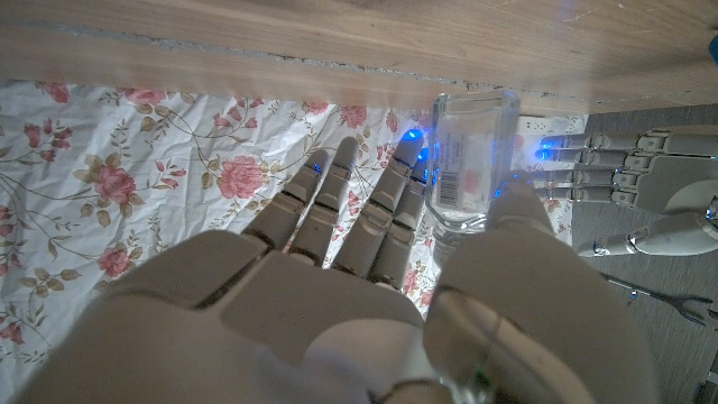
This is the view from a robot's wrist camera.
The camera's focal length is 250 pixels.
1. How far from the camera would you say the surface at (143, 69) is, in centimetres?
roughly 29.2 centimeters
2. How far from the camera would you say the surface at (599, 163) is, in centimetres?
roughly 31.8 centimeters
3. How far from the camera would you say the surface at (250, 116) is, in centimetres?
roughly 48.3 centimeters
